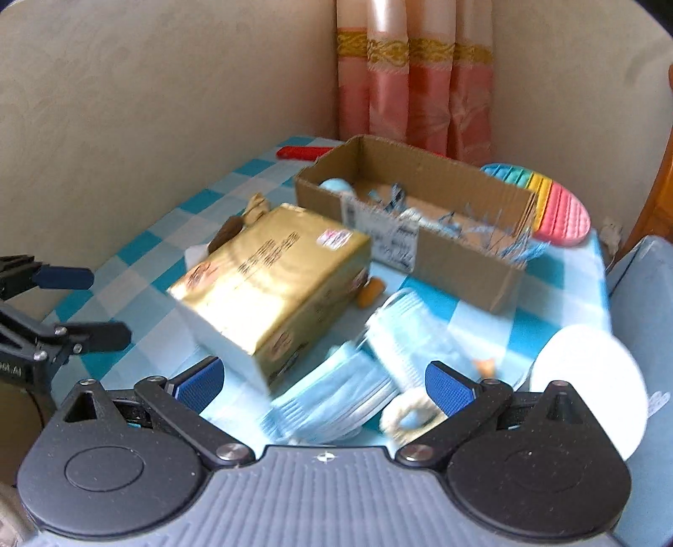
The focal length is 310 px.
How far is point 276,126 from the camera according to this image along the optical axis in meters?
0.515

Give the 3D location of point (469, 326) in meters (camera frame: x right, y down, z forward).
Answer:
(0.124, 0.032, 0.252)

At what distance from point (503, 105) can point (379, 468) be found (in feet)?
3.781

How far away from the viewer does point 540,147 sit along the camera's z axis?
813 millimetres

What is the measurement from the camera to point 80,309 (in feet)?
0.919

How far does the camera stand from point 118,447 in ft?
0.162

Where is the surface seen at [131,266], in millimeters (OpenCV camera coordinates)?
(-239, -28, 327)

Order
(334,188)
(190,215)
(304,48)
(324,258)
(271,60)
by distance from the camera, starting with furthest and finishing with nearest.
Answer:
1. (304,48)
2. (271,60)
3. (190,215)
4. (334,188)
5. (324,258)

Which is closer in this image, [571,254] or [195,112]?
[571,254]

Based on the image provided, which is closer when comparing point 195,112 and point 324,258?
point 324,258

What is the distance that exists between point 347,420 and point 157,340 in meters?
0.185

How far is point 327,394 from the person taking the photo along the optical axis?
7.20 inches

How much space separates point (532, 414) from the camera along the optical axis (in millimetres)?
63

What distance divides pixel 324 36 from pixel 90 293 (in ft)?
2.044

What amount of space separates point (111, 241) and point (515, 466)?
0.444m

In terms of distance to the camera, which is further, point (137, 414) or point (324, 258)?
point (324, 258)

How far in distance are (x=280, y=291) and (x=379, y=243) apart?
122mm

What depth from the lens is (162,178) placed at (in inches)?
14.62

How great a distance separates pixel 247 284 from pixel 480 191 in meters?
0.274

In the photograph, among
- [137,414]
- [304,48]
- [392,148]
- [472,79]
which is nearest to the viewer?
[137,414]

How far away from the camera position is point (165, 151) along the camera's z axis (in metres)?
0.355

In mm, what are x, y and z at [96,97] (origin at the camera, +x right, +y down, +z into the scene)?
(-262, -218, 230)

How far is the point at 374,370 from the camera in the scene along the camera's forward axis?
203 mm
